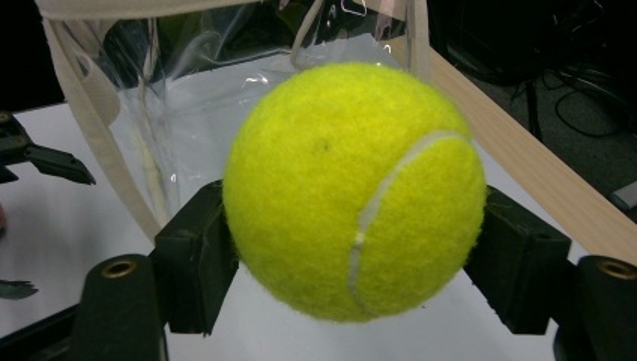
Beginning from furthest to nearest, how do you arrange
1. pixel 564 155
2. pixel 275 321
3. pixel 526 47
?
pixel 526 47 > pixel 564 155 > pixel 275 321

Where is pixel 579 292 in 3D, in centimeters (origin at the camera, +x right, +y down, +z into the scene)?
(4.9, 2.1, 6.0)

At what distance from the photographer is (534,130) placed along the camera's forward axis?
1.301 m

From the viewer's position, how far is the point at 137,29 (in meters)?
0.285

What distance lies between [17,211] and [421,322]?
0.372 meters

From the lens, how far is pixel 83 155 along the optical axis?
1.112ft

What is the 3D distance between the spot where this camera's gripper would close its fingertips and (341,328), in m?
0.178

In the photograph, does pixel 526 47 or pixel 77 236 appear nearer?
pixel 77 236

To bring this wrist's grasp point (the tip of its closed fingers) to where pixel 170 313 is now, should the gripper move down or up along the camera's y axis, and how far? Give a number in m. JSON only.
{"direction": "down", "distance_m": 0.021}

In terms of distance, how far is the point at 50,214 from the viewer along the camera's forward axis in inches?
11.80

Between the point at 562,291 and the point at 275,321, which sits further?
the point at 275,321

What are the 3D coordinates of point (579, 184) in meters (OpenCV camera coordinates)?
(0.299, 0.005, 0.371)

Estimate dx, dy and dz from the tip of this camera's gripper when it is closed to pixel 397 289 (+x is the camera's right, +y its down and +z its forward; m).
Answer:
(0.005, 0.012, -0.057)

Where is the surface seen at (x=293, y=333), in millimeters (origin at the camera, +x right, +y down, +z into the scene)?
(-19, 117, 250)

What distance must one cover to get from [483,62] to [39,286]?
1.715m

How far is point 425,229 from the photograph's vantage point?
52 mm

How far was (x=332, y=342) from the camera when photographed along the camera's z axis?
0.247 m

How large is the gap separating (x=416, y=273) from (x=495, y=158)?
0.389 meters

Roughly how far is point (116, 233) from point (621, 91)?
1.972 meters

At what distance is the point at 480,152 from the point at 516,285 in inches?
13.14

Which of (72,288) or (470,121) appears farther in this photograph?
(470,121)

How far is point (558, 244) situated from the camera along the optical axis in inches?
2.56

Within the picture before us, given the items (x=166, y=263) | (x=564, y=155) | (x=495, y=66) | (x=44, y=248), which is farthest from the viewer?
(x=495, y=66)

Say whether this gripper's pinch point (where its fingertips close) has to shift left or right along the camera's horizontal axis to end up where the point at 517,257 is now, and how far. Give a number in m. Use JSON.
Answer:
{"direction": "right", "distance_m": 0.034}

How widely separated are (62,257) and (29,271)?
24 millimetres

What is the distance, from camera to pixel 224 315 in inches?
10.06

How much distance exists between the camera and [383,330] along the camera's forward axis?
25.3cm
